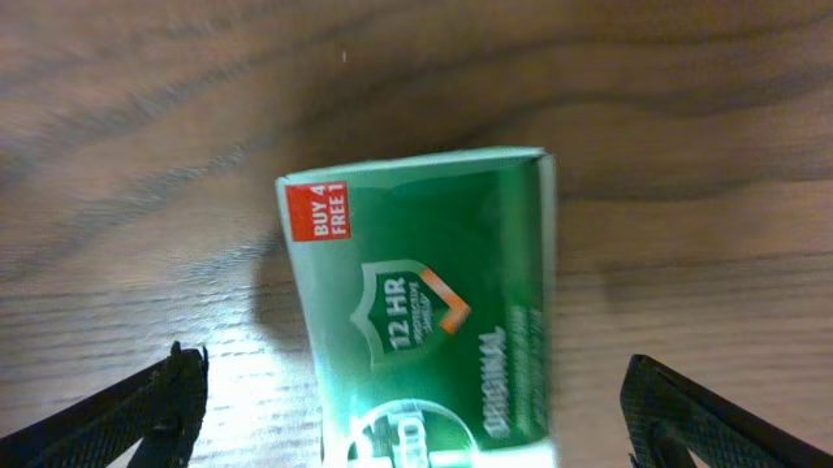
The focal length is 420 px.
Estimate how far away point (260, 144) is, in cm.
10.6
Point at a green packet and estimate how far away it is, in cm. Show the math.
Location: (421, 233)
Edge pixels: (303, 309), (545, 307)
Apparent size = √((545 − 303)² + (309 − 307)²) = 242 px
Actual size ≈ 4.8 cm
Depth = focal length × actual size ÷ apparent size = 420 × 4.8 ÷ 242 = 8.3 cm
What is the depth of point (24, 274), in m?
0.11
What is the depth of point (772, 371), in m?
0.12
